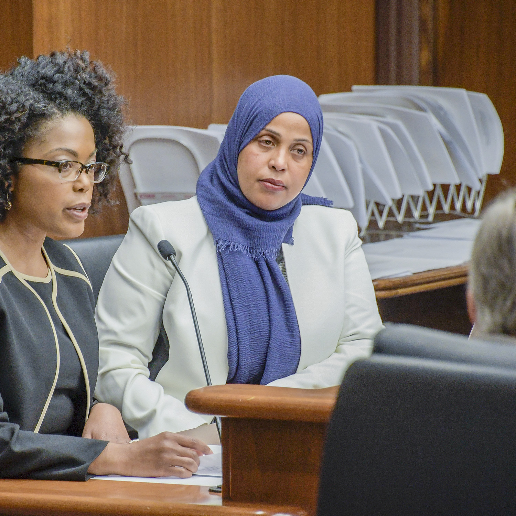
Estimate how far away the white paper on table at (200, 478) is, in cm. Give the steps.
Endpoints: (91, 477), (221, 477)
Physical size ≈ 20.0 cm
Apparent size = 221 − 91 = 130 px
Focal length ≈ 3730 px
Depth = focal length × physical size / apparent size = 3730 × 20.0 / 130 = 573.8 cm
